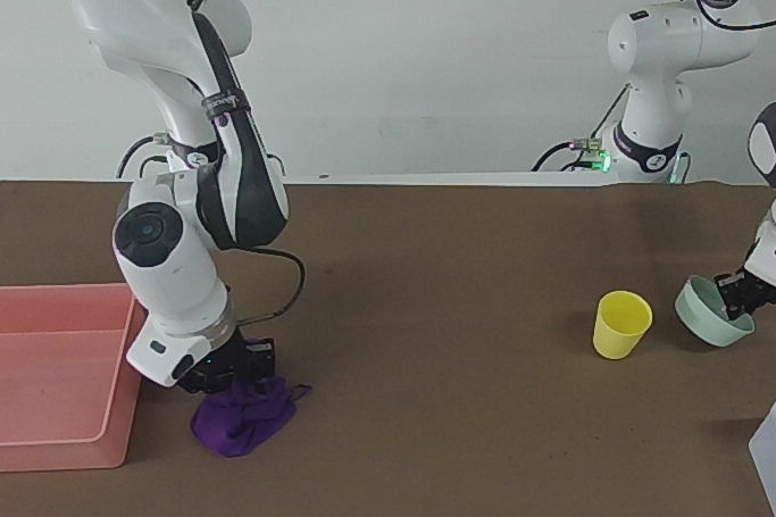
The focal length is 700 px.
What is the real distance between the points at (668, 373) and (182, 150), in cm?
90.9
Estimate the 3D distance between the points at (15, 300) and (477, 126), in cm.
129.5
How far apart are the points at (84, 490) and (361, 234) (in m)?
0.564
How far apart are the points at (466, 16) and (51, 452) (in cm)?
131.4
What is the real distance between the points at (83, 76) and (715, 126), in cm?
167.6
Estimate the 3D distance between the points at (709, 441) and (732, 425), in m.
0.044
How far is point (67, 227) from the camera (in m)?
1.169
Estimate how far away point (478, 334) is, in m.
1.060
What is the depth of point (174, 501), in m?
0.897
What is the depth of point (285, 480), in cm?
91.8
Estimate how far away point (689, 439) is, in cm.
96.1
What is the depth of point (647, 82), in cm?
115.9
